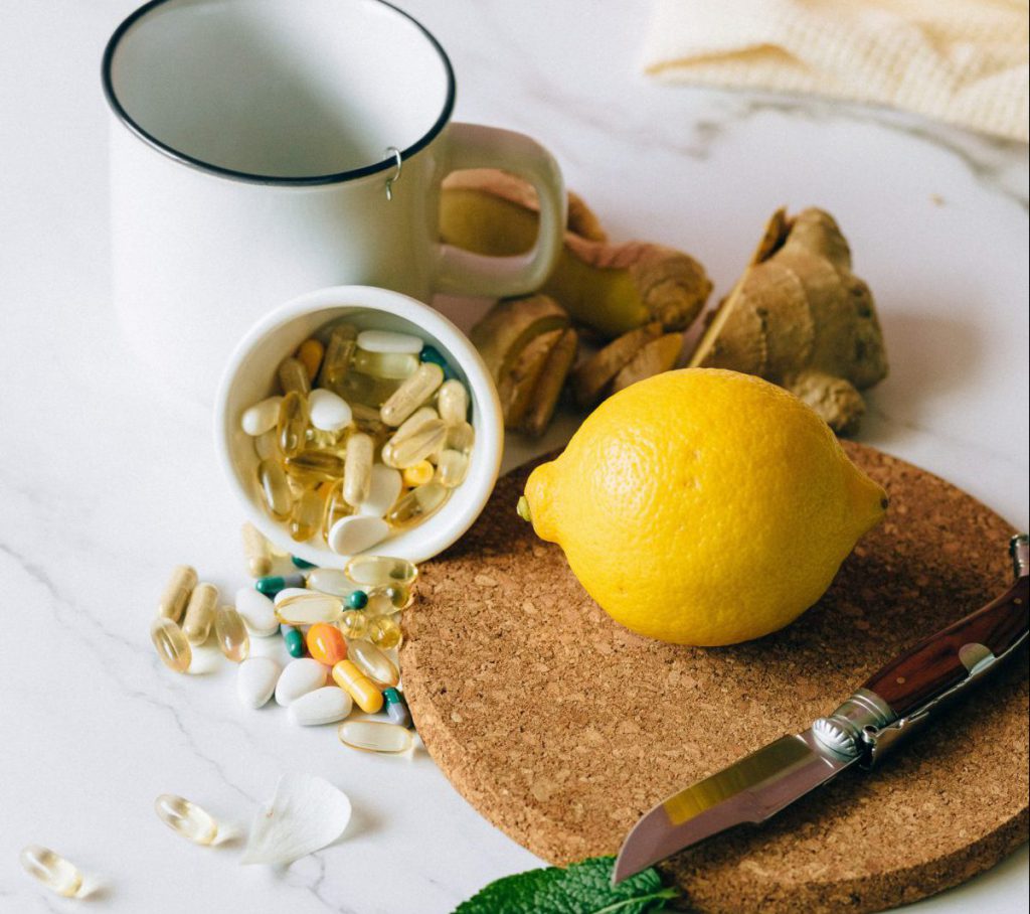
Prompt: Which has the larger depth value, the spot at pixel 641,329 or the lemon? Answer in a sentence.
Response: The spot at pixel 641,329 is farther.

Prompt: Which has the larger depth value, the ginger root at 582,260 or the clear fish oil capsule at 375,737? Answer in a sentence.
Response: The ginger root is farther.

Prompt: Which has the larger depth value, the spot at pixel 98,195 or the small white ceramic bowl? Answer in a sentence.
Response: The spot at pixel 98,195 is farther.

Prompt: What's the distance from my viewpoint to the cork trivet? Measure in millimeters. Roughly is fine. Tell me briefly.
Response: Close to 549 millimetres.

